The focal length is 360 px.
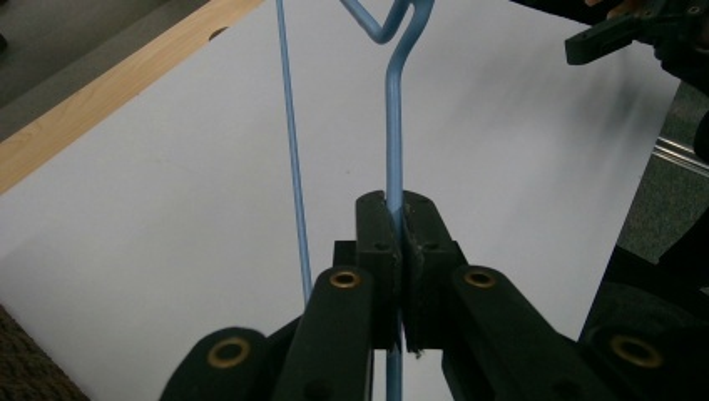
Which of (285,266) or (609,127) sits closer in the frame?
(285,266)

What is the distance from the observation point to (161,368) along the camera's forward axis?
269 mm

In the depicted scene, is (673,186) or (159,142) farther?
(673,186)

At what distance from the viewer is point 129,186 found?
13.83 inches

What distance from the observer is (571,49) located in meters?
0.254

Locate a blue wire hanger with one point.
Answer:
(390, 126)

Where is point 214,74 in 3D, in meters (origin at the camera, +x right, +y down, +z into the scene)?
(-0.164, -0.149, 0.425)

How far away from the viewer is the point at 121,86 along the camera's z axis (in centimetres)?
44.8

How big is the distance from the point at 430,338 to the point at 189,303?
0.271 m

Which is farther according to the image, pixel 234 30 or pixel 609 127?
pixel 234 30

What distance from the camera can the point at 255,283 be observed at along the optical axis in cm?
30.1

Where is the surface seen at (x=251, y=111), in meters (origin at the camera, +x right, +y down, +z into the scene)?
(-0.112, -0.098, 0.395)

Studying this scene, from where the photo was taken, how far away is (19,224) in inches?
13.13

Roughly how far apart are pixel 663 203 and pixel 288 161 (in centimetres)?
107.5

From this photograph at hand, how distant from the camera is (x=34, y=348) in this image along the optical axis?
0.269 meters

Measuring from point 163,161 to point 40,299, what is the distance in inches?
6.07

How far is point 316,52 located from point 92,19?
1541 millimetres

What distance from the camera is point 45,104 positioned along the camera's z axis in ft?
4.053
